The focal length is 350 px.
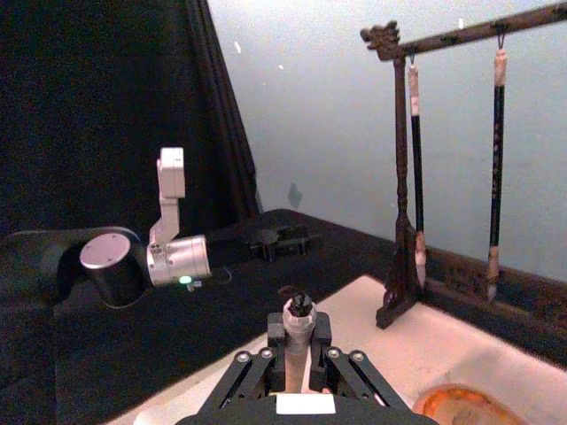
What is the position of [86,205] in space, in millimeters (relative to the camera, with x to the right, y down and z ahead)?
(-496, -18, 882)

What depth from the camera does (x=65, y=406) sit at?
0.43 meters

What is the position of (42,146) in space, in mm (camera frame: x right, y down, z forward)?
(-559, -156, 811)

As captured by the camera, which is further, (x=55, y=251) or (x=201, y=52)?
(x=201, y=52)

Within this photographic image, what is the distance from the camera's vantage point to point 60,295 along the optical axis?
0.42 metres

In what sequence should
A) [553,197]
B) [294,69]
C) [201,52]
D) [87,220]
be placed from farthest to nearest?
[201,52] > [87,220] > [294,69] > [553,197]

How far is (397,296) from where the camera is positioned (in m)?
0.47

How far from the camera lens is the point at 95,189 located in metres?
0.89

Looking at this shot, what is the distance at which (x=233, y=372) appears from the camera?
124 mm

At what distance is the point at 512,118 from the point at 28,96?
3.093ft

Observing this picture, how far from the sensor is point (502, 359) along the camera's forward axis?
382 millimetres

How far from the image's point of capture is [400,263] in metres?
0.45

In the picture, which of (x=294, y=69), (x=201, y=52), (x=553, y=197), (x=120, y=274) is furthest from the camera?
(x=201, y=52)

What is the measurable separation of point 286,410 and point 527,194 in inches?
19.79

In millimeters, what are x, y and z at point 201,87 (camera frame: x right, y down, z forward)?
(-231, -363, 1003)

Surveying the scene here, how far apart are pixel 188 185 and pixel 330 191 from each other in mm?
440

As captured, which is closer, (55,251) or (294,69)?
(55,251)

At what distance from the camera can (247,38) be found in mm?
882

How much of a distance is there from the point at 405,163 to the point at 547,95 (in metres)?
0.19

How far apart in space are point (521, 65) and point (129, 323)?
685 mm

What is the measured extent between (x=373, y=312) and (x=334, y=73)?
0.46 m

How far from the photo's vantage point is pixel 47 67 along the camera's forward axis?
791 millimetres
